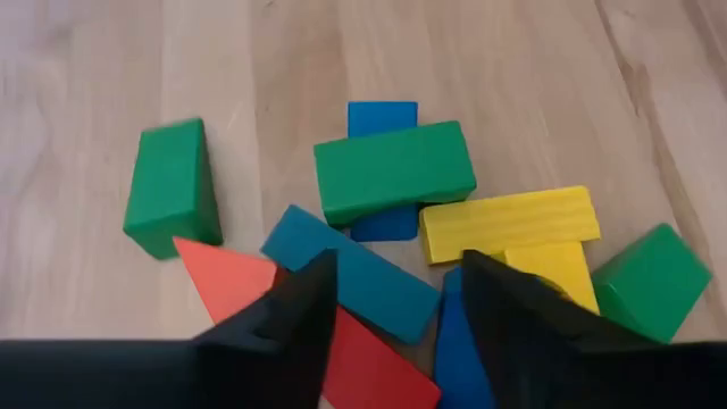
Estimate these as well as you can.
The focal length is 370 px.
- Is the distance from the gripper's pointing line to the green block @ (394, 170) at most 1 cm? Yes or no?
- No
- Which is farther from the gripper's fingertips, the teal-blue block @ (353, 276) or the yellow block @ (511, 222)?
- The yellow block
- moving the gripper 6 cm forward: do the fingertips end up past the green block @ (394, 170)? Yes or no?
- Yes
